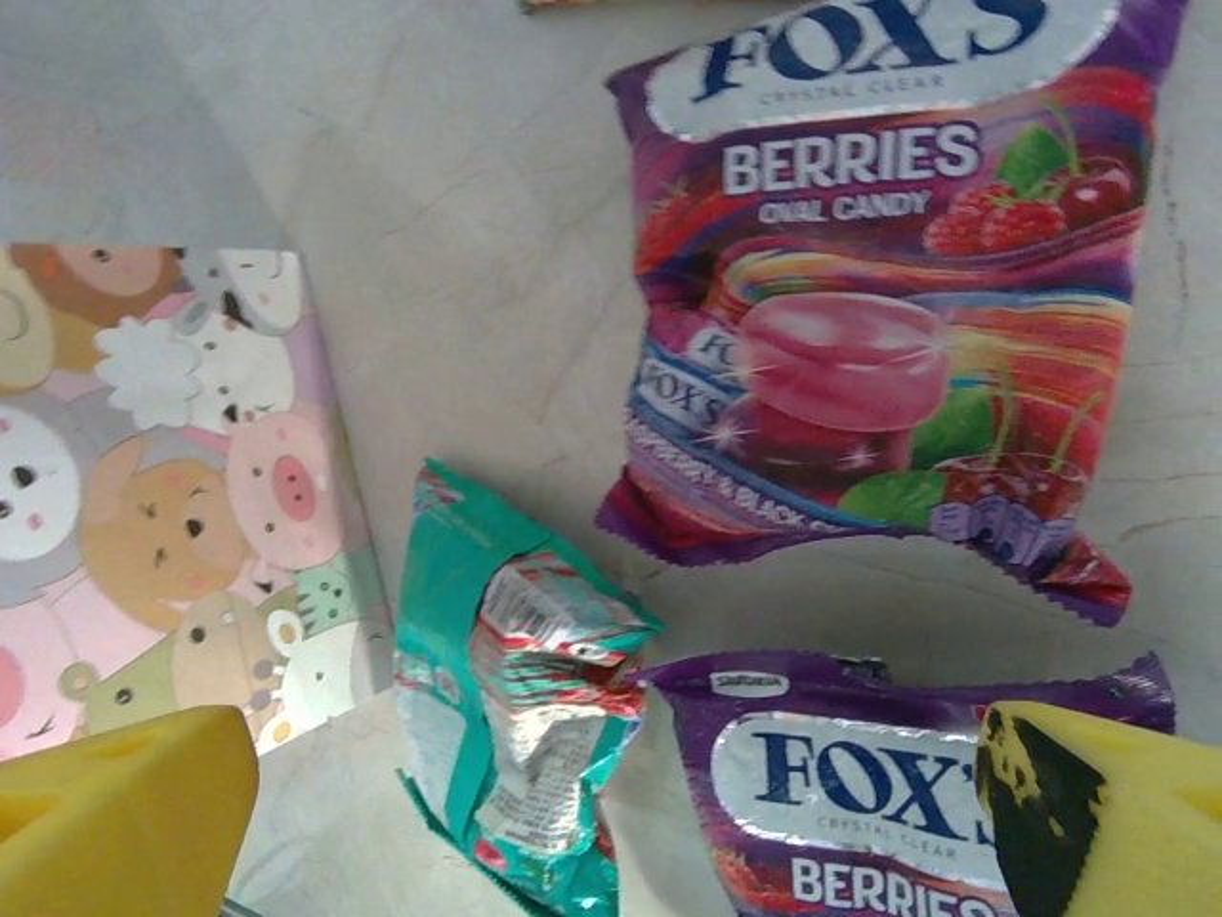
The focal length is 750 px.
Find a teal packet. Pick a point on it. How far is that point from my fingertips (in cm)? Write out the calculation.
Where the fingertips would meet: pixel (614, 744), depth ≈ 9.3 cm
Teal packet: pixel (520, 640), depth ≈ 23.6 cm
Ahead = object depth - fingertip depth = 23.6 - 9.3 = 14.3 cm
Right of the fingertips ≈ -2.7 cm
Down from the fingertips ≈ 2.1 cm
Total distance = sqrt(ahead^2 + right^2 + down^2) = sqrt(14.3^2 + (-2.7)^2 + 2.1^2) = 14.7 cm
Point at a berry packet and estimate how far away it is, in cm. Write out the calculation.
Position in the image: (892, 191)
Opposite edges: (636, 263), (1128, 310)
Size in pixels = sqrt((1128 - 636)^2 + (310 - 263)^2) = 494 px
Physical size ≈ 11.0 cm
Distance from the camera = focal length * physical size / size in pixels = 750 * 11.0 / 494 = 16.7 cm
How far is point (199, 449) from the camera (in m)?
0.291
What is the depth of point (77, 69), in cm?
45.2
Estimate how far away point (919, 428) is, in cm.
15.3
